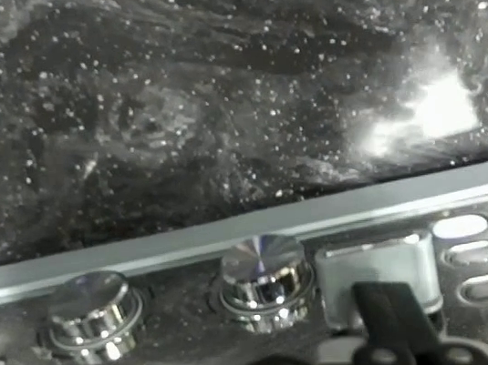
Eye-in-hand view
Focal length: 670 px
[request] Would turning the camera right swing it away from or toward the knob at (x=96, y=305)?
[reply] Away from
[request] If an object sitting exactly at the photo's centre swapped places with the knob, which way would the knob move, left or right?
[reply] Right
